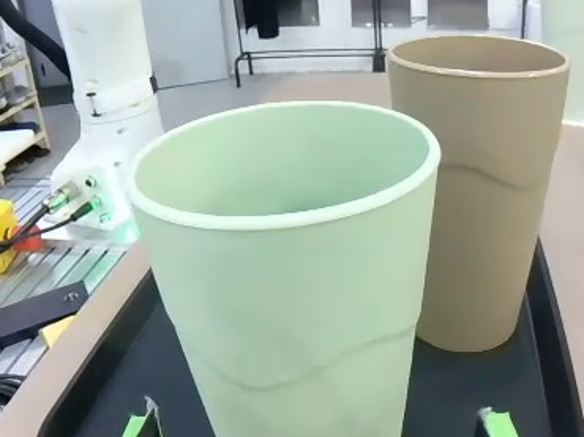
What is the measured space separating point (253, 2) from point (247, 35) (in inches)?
11.15

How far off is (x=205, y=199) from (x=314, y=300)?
0.073 meters

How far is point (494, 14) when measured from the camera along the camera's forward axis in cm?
361.9

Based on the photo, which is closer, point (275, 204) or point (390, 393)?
point (390, 393)

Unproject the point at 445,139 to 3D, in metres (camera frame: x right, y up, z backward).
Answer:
(0.065, 0.034, -0.235)

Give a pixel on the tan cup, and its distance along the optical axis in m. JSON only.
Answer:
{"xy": [482, 185], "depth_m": 0.241}

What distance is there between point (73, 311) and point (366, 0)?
11.611 feet

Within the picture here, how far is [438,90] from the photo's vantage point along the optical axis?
22.7cm

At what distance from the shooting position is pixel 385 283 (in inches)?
5.38

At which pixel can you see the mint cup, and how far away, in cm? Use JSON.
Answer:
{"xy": [283, 316], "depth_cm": 13.3}

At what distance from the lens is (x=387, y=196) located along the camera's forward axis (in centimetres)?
12.5

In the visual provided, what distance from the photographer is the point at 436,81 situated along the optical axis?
0.738 feet

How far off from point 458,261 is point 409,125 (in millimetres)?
118

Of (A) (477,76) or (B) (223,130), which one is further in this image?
(A) (477,76)

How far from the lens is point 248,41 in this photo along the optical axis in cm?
391.3

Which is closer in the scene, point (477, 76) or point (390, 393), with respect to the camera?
point (390, 393)

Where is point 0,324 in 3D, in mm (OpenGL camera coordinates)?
(-331, -114, -584)

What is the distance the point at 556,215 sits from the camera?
0.428 metres

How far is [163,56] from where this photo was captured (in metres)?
4.046
